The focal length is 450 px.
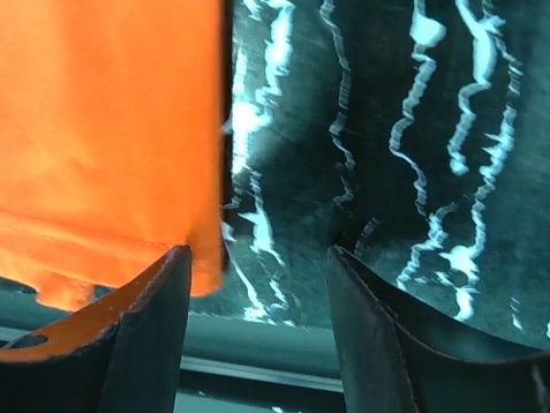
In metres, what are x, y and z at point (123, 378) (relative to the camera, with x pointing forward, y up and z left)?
(0.079, -0.030, 0.027)

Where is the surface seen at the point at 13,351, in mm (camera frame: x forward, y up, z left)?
(67, -22, 40)

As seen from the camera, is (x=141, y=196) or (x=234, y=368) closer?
(x=141, y=196)

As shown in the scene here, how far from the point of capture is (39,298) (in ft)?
0.603

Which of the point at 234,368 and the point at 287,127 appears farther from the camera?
the point at 234,368

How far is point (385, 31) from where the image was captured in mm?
120

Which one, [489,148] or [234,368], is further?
[234,368]

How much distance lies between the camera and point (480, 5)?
0.113m

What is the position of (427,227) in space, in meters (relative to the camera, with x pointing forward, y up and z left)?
(0.141, -0.007, -0.047)

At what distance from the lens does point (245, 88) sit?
0.448 feet

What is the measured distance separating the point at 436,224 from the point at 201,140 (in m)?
0.078

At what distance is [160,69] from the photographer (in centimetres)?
13.4

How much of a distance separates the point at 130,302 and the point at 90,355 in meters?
0.031

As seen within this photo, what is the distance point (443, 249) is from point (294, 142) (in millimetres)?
57

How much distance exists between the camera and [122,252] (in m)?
0.164

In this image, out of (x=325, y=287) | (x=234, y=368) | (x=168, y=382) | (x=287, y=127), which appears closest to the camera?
(x=168, y=382)

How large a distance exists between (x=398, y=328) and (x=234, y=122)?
0.277 ft

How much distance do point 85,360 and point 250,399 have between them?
14.7 centimetres

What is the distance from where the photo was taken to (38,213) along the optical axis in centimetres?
16.6

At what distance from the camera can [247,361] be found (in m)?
0.191

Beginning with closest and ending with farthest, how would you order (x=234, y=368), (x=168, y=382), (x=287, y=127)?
(x=168, y=382) → (x=287, y=127) → (x=234, y=368)

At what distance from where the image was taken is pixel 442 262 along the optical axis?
14.4 cm

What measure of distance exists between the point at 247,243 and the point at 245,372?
68 millimetres
